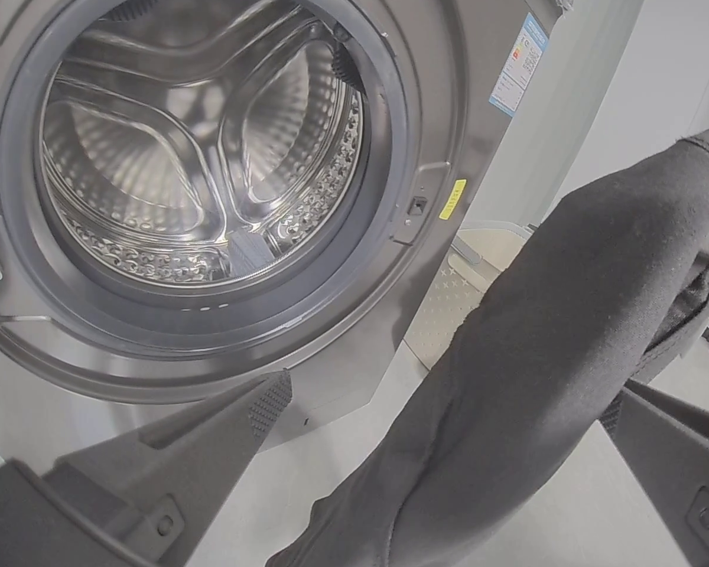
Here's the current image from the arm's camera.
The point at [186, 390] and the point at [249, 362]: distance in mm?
73 millimeters

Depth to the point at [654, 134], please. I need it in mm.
1312 millimeters

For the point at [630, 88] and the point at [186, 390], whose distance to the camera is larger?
the point at [630, 88]

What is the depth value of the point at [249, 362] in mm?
340 millimeters

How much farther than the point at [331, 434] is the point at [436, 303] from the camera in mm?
115 millimeters

